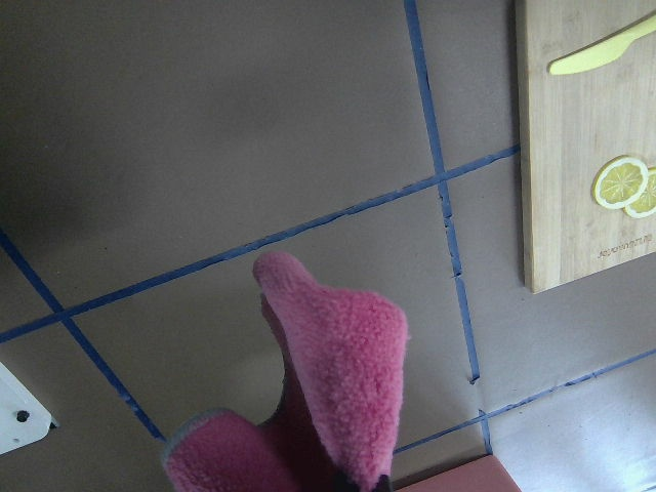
Along the optical axis, what's the offset from point (523, 126) to point (574, 308) (meters)? 0.152 meters.
At what distance from the camera does point (626, 328) appear (meters)? 0.656 meters.
please estimate depth for point (516, 292)
Give it in meters. 0.576 meters.
What's the distance to point (32, 432) from the camera position (meters)? 0.509 meters.
Please tell me the depth of point (223, 16) as seen from the camera. Give it in meters. 0.366 meters.
How far is point (372, 312) from where the picture was taken (meters)? 0.151 meters.
